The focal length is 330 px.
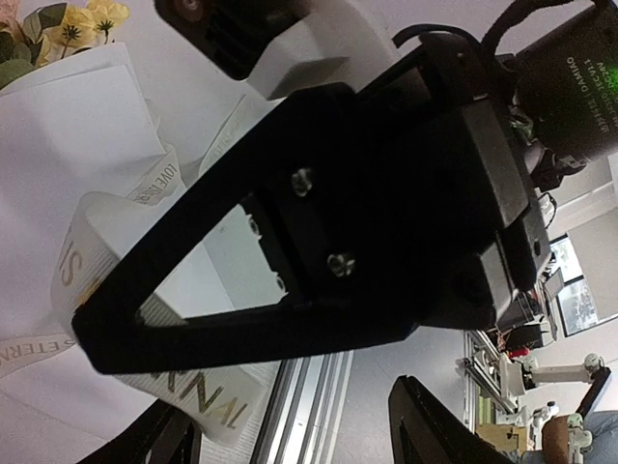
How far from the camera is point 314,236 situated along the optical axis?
0.070 m

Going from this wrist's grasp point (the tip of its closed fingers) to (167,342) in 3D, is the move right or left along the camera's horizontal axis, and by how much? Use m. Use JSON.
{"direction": "left", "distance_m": 0.027}

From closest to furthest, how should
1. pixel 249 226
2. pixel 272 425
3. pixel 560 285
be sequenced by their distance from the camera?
pixel 272 425
pixel 249 226
pixel 560 285

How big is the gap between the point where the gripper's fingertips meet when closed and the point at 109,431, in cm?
20.4

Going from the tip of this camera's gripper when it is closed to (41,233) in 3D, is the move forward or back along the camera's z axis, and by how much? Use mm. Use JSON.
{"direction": "forward", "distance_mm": 86}

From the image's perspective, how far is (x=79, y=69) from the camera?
20.7cm

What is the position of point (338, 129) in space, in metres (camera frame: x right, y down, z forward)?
(0.008, -0.020, 0.064)

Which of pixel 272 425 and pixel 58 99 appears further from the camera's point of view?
pixel 272 425

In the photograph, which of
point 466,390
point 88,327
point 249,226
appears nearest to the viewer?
point 88,327

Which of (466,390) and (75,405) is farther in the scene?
(466,390)

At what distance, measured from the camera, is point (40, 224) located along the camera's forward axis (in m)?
0.180

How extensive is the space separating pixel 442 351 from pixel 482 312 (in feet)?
2.123

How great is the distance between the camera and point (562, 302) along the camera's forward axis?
12.211 ft

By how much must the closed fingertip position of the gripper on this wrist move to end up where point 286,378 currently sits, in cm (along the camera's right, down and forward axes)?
(-1.6, 11.0, 23.1)

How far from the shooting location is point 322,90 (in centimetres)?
6.4

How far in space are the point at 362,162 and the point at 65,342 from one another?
20.9cm

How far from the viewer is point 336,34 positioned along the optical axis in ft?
0.236

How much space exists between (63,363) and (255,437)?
0.191 meters

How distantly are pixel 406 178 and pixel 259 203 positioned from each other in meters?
0.033

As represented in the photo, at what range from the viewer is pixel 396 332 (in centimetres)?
6.9

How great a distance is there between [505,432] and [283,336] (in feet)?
7.199

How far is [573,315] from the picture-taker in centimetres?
351.5

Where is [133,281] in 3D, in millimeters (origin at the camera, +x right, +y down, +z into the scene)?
(-35, 11, 61)

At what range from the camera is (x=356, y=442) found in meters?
0.345

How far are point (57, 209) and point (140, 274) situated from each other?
0.628 ft

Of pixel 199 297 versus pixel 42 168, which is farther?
pixel 199 297

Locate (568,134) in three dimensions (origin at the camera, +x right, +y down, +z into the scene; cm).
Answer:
(9.8, -3.4, 9.0)
